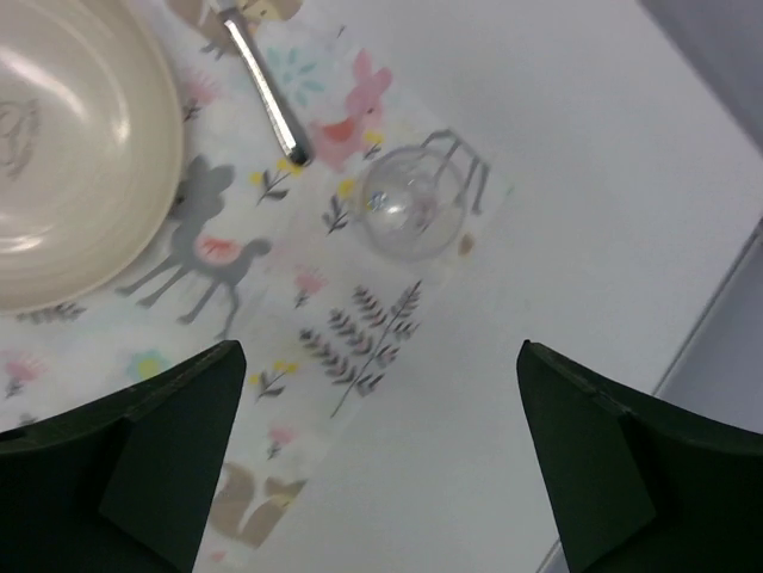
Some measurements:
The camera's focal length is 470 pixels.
Prompt: how far and which way, in camera directions (left/right, up/down, forward/back), is the knife at [265, 91] from the placemat at [358, 333]?
Response: left: 55 mm, up: 154 mm, back: 52 mm

Prompt: how far and which way, in camera directions (left/right, up/down, forward/back), is the knife at [265, 91] from the plate at [72, 143]?
Response: right: 103 mm, up: 40 mm, forward: 26 mm

